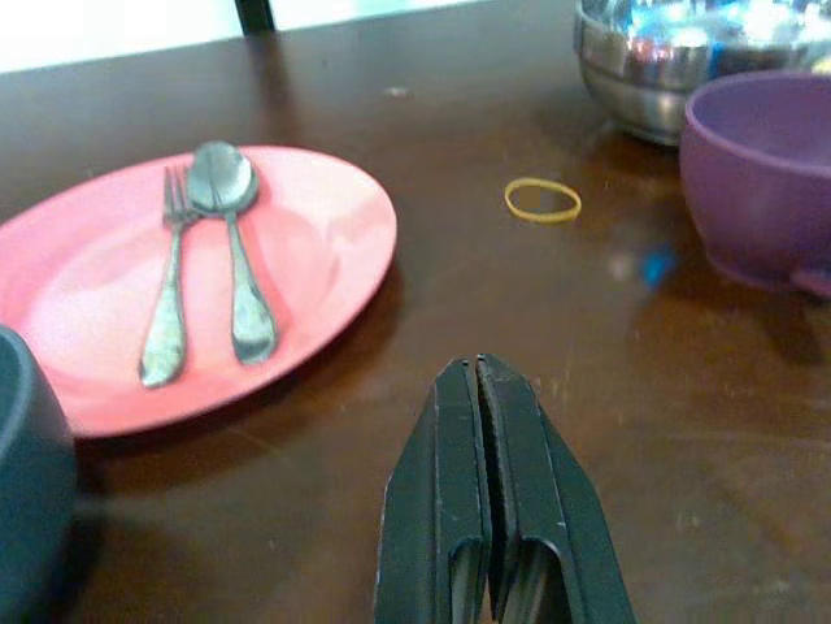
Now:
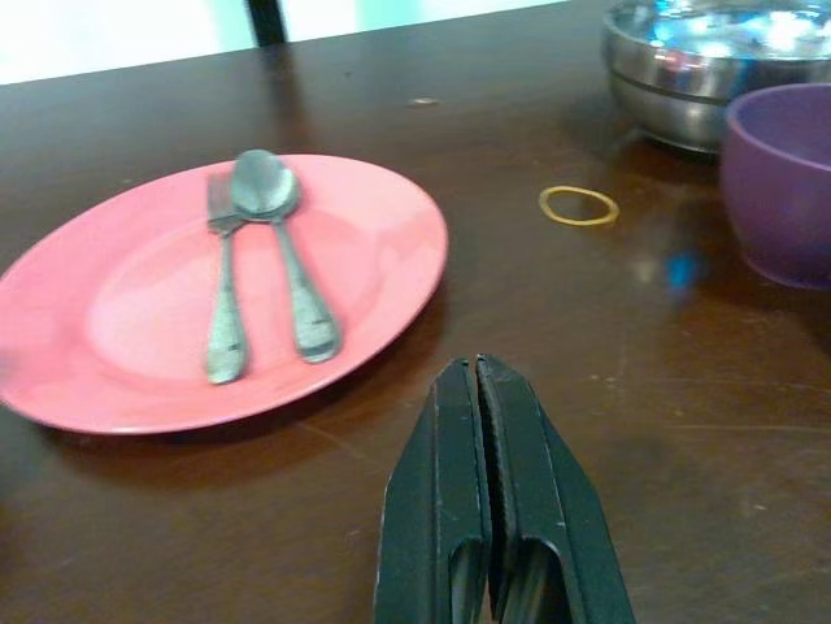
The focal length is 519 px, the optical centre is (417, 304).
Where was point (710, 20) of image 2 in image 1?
[687, 6]
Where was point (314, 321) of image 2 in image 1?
[253, 321]
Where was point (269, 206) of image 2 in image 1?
[224, 200]
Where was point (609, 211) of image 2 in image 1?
[573, 206]
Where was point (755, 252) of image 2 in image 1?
[716, 250]
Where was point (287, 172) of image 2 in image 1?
[246, 165]
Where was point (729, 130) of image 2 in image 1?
[686, 123]
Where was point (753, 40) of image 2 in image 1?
[730, 28]
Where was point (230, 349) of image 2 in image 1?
[167, 350]
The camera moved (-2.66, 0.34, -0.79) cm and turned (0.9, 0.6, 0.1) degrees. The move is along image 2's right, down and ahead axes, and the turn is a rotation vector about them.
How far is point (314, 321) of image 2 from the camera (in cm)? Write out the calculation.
In image 1: (253, 321)
Lens distortion: small
With the camera's turn undone = (253, 321) rotated by (-0.9, -0.6, -0.1) degrees = (247, 330)
Parallax in x = 247 - 314 = -67 px
Pixels from centre = 247 - 417 = -170 px
Depth = (focal length * move right - pixels from centre * move ahead) / parallax = (519 * (-2.66) - (-170) * (-0.79)) / (-67) = (-1380.54 - 134.3) / (-67) = -1514.84 / (-67) = 22.6 cm
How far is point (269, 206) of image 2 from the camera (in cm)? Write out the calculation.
In image 1: (224, 200)
Lens distortion: small
With the camera's turn undone = (224, 200) rotated by (-0.9, -0.6, -0.1) degrees = (218, 208)
Parallax in x = 218 - 269 = -51 px
Pixels from centre = 218 - 417 = -199 px
Depth = (focal length * move right - pixels from centre * move ahead) / parallax = (519 * (-2.66) - (-199) * (-0.79)) / (-51) = (-1380.54 - 157.21) / (-51) = -1537.75 / (-51) = 30.2 cm
